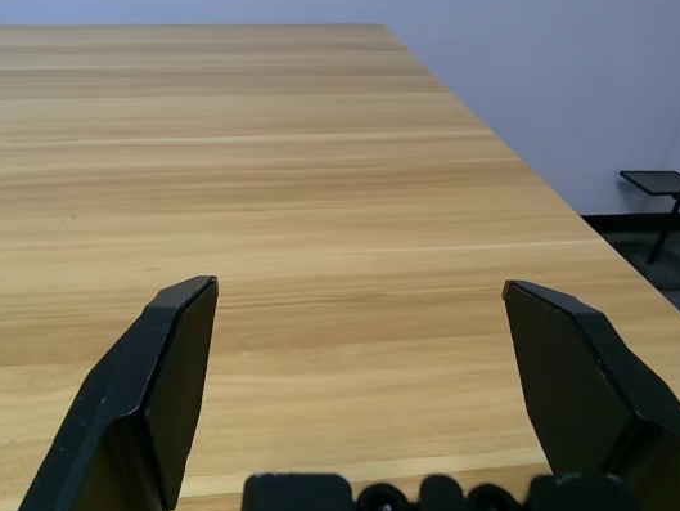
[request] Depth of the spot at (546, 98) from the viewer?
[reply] Approximately 1332 mm
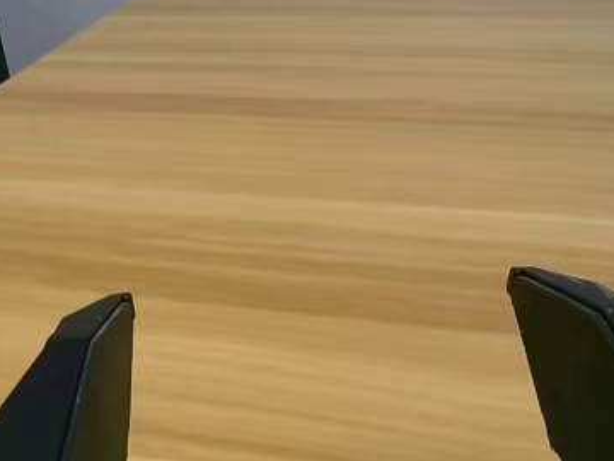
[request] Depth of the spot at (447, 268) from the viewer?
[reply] Approximately 263 mm
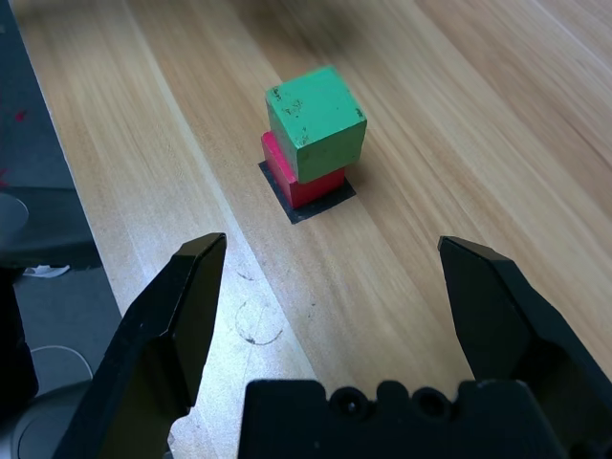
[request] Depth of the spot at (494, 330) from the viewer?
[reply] Approximately 94 mm
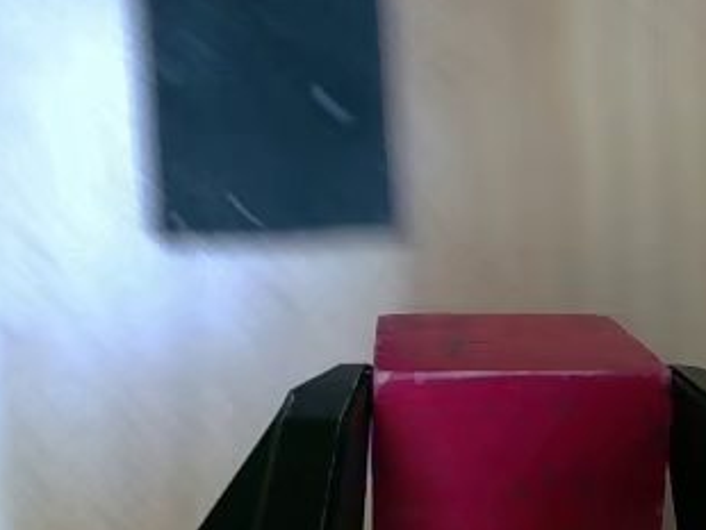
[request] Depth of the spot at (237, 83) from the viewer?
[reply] Approximately 185 mm
